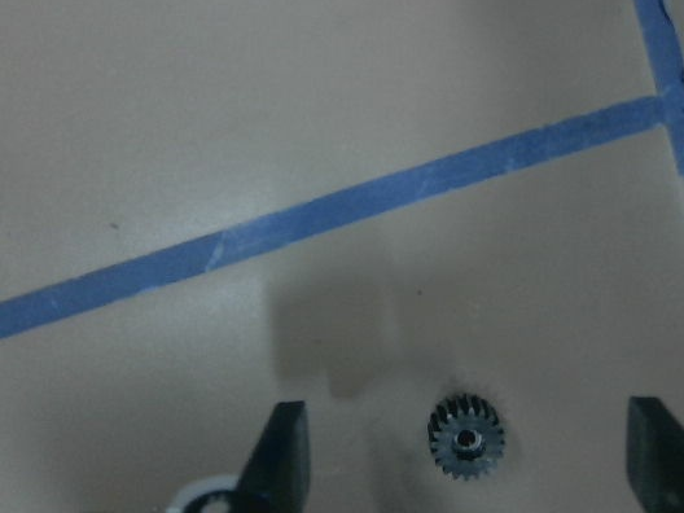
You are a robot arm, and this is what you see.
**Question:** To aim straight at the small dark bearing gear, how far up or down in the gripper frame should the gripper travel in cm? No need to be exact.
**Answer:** 1 down

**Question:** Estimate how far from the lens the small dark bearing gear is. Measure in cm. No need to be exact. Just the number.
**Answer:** 18

